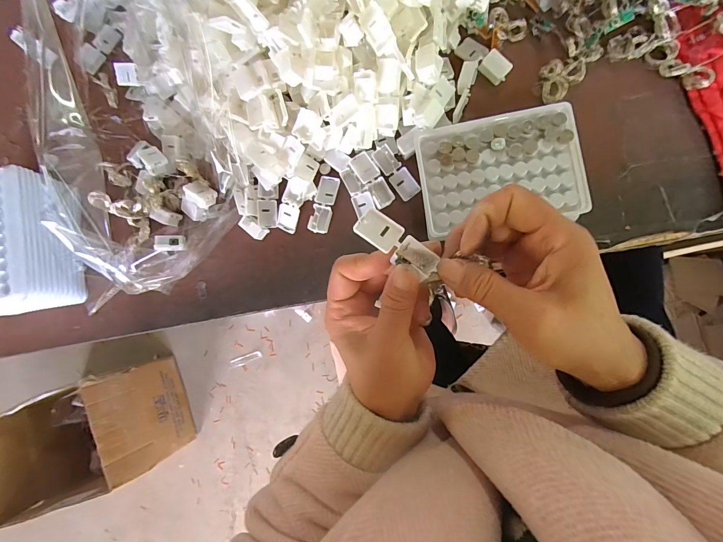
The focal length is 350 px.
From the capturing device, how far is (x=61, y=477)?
1.030m

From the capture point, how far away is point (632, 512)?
152mm

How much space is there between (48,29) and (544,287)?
0.518 metres

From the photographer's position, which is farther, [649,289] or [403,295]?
[649,289]

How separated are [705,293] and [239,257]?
1.063m

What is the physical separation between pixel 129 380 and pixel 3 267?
2.508 feet

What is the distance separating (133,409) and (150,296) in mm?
758

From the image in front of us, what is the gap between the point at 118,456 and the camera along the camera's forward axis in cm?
85.8

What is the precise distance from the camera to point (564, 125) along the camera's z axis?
0.960ft

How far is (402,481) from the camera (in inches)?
9.05

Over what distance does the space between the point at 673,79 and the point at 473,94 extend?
0.555 feet

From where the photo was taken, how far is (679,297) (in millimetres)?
851

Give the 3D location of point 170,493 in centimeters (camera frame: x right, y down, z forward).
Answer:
(-61.1, 71.2, 113.6)

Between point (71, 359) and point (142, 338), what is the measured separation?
478 mm

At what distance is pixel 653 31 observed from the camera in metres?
0.310

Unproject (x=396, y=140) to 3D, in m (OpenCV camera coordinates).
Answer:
(0.034, -0.125, 0.340)

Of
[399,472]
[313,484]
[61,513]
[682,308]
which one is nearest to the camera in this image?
[399,472]

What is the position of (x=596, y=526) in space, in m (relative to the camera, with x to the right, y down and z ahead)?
(0.099, 0.108, 0.150)

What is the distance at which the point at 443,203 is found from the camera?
0.308m

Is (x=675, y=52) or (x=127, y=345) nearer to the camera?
(x=675, y=52)

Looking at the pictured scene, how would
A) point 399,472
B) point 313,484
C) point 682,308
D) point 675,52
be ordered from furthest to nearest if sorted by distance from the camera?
point 682,308 > point 675,52 > point 313,484 > point 399,472

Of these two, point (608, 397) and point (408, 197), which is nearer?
point (608, 397)

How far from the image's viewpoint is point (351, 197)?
343 mm
